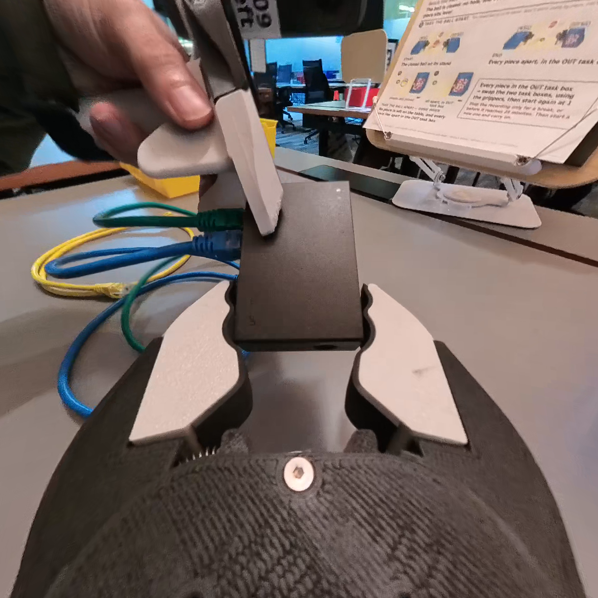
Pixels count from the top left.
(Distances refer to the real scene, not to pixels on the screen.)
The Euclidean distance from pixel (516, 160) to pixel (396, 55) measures 0.276 m.
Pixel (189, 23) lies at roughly 0.103 m from the camera.
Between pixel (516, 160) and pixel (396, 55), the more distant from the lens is pixel (396, 55).
